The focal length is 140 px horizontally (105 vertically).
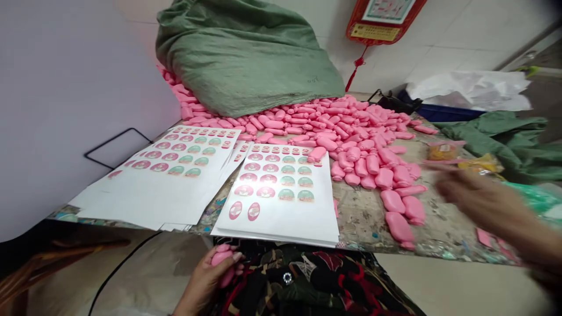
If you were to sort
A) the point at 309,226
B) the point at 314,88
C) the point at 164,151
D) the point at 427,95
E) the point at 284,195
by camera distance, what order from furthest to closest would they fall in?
the point at 427,95
the point at 314,88
the point at 164,151
the point at 284,195
the point at 309,226

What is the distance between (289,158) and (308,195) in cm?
15.7

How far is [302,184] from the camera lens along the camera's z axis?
0.367 metres

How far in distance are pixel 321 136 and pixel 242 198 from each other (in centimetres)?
34.3

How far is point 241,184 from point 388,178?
39.2 centimetres

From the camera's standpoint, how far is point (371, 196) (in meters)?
0.376

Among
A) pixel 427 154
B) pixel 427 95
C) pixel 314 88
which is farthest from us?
pixel 427 95

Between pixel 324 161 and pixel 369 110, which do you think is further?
pixel 369 110

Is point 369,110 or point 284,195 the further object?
point 369,110

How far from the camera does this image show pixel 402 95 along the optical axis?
1018 millimetres

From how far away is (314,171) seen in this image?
40.2cm

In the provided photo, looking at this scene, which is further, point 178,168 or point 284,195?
point 178,168

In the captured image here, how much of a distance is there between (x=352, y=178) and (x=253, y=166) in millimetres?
292

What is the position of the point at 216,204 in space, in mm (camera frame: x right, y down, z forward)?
(-164, 152, 334)

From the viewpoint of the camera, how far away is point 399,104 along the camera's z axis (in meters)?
0.715

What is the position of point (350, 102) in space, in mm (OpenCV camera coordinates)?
(274, -298, 566)

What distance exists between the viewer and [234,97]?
0.518m

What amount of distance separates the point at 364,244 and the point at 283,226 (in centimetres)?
18.0

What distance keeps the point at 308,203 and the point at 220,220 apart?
0.197 meters

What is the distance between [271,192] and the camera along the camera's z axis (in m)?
0.345

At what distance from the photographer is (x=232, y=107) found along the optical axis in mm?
530

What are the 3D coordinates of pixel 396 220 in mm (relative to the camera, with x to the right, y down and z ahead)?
(256, 192, 314)

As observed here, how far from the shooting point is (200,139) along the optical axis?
17.85 inches
